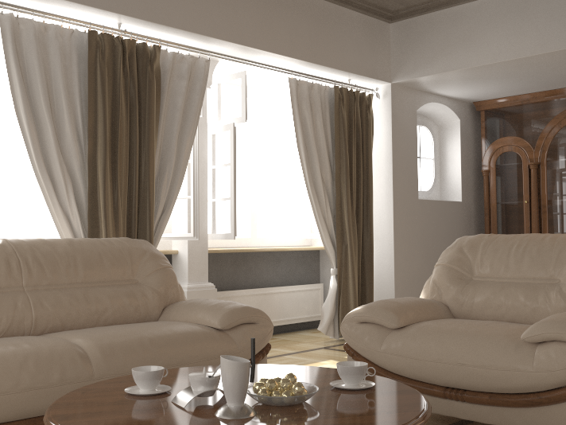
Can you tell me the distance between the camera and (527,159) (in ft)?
23.2

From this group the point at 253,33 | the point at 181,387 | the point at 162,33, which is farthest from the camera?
the point at 253,33

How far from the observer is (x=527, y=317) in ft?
11.3

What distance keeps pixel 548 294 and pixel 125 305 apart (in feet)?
6.81

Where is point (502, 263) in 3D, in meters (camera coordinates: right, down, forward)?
(1.13, 0.26, 3.65)

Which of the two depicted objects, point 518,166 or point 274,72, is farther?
point 518,166

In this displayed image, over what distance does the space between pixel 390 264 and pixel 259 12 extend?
8.43ft

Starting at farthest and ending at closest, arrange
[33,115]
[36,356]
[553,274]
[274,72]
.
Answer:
[274,72], [33,115], [553,274], [36,356]

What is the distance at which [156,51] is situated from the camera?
186 inches

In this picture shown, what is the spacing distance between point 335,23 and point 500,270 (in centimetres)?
305

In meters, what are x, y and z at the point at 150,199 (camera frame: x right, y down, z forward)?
(-0.87, -0.09, 4.61)

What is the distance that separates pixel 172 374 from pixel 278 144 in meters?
4.46

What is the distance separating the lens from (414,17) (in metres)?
6.32

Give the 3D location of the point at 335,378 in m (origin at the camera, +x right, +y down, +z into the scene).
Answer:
(0.19, 0.58, 2.48)

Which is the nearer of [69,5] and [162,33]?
[69,5]

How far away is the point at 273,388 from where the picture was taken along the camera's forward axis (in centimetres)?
210

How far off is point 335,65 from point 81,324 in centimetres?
339

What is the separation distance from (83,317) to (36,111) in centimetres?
147

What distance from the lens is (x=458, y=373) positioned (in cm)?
309

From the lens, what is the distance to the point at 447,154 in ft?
24.4

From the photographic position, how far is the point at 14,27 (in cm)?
411

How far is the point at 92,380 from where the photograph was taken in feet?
9.30

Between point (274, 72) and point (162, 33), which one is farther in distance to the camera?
point (274, 72)
